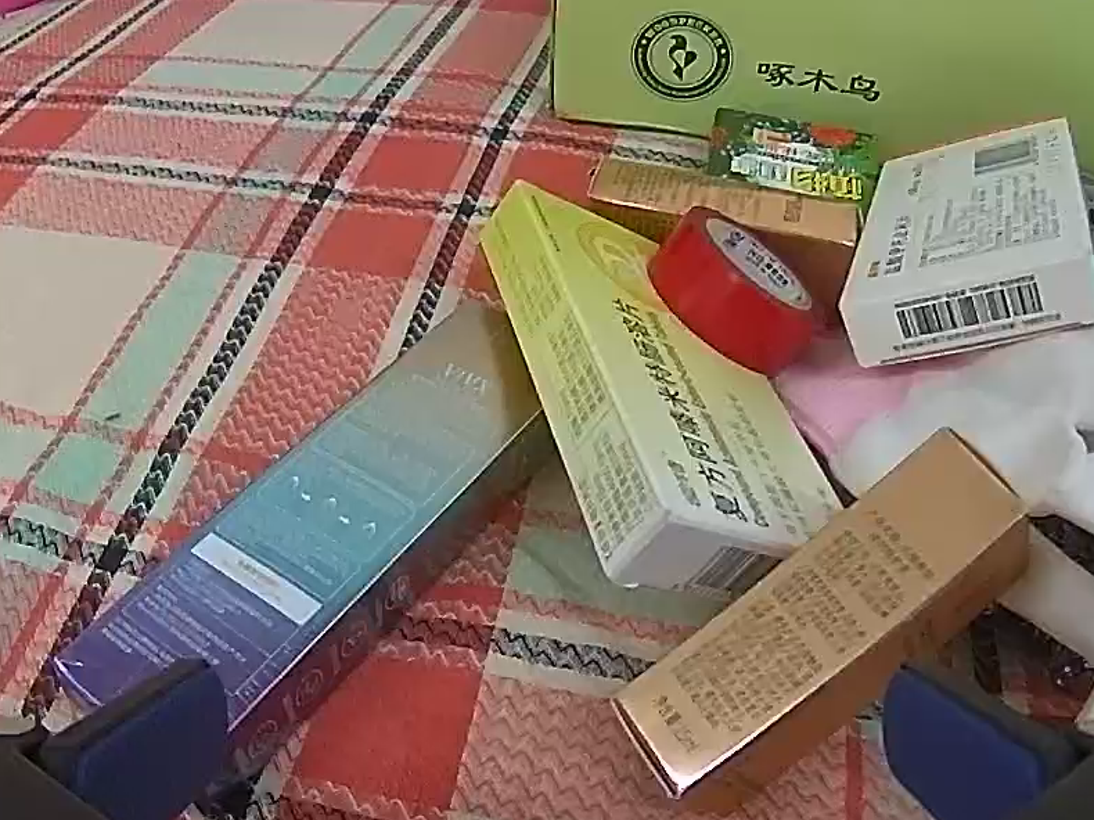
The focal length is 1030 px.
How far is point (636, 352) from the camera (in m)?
0.226
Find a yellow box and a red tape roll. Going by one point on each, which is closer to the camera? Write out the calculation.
Yellow box: at (652, 395), depth: about 21.5 cm
Red tape roll: at (742, 291), depth: about 25.1 cm
Depths: 21.5 < 25.1
Closer: yellow box
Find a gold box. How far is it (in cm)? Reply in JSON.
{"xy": [826, 610], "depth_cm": 17.5}
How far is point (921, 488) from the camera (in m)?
0.178
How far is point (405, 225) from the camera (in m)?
0.328
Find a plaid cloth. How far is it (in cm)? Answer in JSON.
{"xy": [126, 256], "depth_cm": 30.9}
